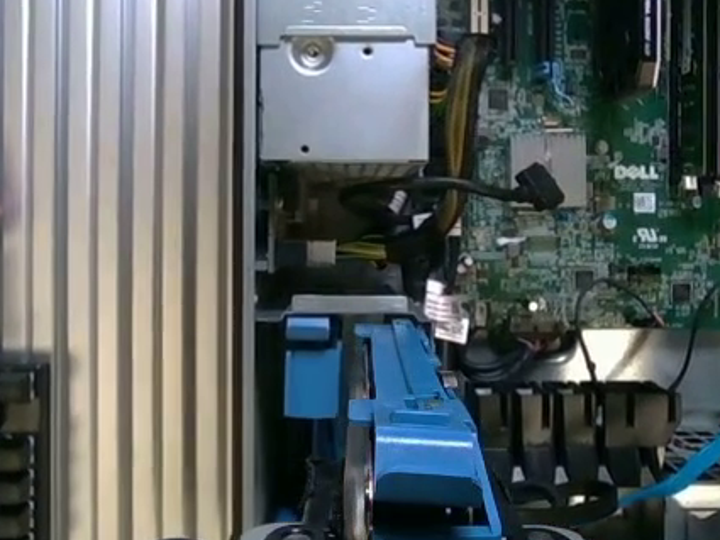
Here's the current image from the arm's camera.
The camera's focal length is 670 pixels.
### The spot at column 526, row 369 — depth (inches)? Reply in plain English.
The spot at column 526, row 369 lies at roughly 16.2 inches from the camera.

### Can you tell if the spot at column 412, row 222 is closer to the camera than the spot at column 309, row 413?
No.

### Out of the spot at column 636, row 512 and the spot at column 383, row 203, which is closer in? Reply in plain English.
Weighing the spot at column 636, row 512 against the spot at column 383, row 203 for camera distance, the nearer is the spot at column 636, row 512.

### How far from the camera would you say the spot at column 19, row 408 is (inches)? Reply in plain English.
The distance between the lens and the spot at column 19, row 408 is 15.6 inches.

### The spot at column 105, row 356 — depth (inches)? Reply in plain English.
The spot at column 105, row 356 is at a depth of 16.5 inches.

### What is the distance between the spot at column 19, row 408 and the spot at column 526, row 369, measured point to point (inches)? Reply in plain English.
Taking depth into account, the spot at column 19, row 408 and the spot at column 526, row 369 are 12.0 inches apart.

